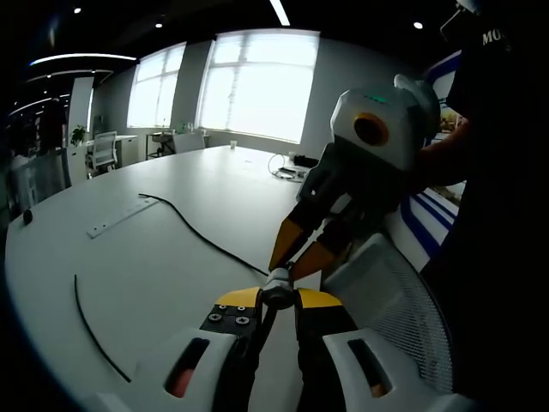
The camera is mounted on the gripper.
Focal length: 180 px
[INFO] more remote of the spot at (408,247) and the spot at (352,214): The spot at (408,247).
[INFO] greater camera distance (the spot at (262,118), the spot at (365,158)): The spot at (262,118).
[INFO] far object the spot at (332,287) vs the spot at (320,167): The spot at (332,287).
[INFO] measured depth of the spot at (253,71): 2122 mm.
[INFO] the spot at (332,287) to the spot at (365,158) straight line: 292 mm.
